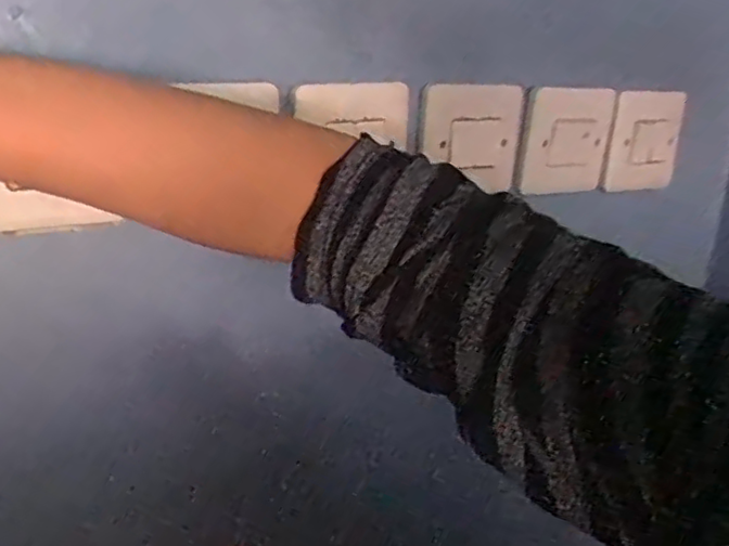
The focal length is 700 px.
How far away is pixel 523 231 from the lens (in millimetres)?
297

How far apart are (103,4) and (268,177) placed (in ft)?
0.494

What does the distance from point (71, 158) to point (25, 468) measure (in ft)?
0.738

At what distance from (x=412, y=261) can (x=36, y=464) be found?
28.4 cm

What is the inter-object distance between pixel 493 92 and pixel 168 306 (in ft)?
0.854

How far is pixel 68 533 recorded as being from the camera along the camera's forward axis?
0.436m

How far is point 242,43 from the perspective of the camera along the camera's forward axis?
48.2 cm

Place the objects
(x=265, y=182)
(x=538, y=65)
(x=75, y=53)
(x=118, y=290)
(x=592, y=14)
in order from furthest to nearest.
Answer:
1. (x=538, y=65)
2. (x=592, y=14)
3. (x=118, y=290)
4. (x=75, y=53)
5. (x=265, y=182)

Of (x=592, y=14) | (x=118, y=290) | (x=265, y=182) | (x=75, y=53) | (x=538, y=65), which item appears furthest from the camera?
(x=538, y=65)

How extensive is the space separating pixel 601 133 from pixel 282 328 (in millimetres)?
299

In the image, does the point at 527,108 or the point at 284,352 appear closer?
the point at 284,352

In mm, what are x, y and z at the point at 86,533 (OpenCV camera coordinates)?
(-174, 163, 439)

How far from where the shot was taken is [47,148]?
29.2cm

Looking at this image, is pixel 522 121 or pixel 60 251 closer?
pixel 60 251

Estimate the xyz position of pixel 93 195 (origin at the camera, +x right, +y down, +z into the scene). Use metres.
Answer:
(-0.119, -0.034, 0.309)

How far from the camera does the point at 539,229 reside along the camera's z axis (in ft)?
0.983

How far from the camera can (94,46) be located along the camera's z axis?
374 mm

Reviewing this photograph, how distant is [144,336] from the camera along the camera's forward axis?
42.8 cm

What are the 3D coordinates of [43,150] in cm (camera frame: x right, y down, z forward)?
(-13.3, -5.1, 29.2)

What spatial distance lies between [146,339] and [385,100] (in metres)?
0.212

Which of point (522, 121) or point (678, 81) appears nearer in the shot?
point (522, 121)

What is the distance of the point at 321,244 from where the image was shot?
0.316m

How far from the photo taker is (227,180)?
30.8cm
